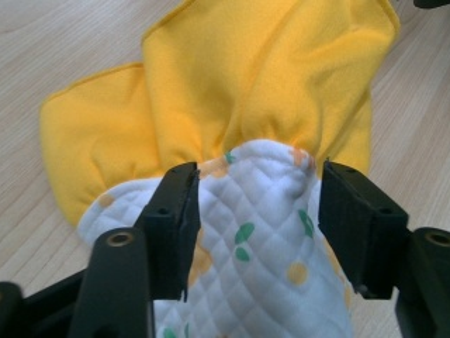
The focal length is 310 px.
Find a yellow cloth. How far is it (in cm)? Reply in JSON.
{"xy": [294, 61], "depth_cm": 13.7}
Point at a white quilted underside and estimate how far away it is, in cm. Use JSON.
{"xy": [267, 292], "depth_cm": 8.7}
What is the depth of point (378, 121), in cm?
20.4
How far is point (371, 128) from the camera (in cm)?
20.2
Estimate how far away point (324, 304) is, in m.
0.09
